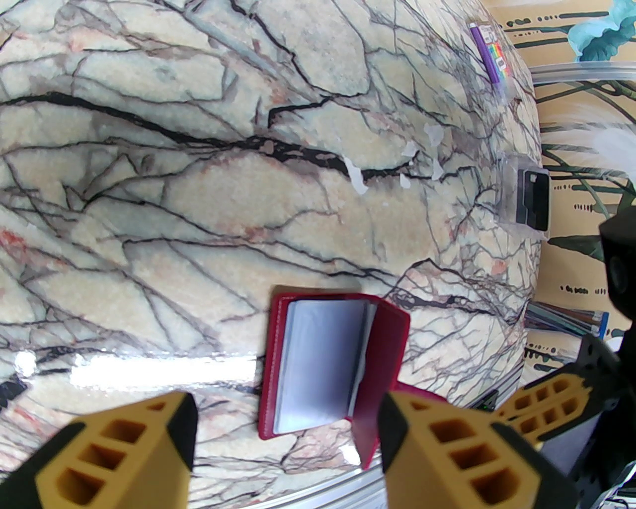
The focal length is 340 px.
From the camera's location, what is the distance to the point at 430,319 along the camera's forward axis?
297mm

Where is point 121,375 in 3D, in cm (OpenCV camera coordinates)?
(-8.9, 7.0, 14.9)

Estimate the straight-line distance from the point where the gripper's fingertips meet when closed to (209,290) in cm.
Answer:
9.4

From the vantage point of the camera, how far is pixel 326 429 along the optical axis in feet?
0.770

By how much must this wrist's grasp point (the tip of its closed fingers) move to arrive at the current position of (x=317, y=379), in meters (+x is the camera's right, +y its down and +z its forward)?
(0.025, 0.045, 0.118)

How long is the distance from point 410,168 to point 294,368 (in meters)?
0.184

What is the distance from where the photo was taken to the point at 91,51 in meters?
0.125

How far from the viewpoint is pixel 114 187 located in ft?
0.470

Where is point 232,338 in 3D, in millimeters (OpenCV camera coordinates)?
(-32, 54, 185)

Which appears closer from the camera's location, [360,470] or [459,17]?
[360,470]

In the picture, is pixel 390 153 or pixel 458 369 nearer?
pixel 390 153

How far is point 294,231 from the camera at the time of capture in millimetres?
203

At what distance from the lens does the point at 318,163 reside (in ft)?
0.684

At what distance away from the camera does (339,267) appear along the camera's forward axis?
22.5 centimetres

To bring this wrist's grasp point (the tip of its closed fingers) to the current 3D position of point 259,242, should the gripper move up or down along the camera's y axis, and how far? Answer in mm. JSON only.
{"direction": "up", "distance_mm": 47}

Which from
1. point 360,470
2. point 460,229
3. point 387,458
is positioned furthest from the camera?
point 460,229

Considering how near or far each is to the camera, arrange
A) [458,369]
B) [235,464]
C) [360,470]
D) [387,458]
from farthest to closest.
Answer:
[458,369] → [360,470] → [235,464] → [387,458]

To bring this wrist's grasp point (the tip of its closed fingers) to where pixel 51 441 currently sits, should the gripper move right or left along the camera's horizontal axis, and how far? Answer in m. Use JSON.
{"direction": "left", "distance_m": 0.050}

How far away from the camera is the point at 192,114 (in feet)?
0.530

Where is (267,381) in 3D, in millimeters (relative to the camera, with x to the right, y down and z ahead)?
(-13, 85, 194)

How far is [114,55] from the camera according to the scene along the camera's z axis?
0.435 ft

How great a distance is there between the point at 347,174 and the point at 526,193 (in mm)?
315

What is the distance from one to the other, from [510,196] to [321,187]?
0.329 m

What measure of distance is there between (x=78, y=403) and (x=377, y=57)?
0.321 meters

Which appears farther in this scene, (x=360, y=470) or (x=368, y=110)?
(x=360, y=470)

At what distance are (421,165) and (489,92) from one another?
24.9 cm

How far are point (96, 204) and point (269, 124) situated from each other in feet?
0.353
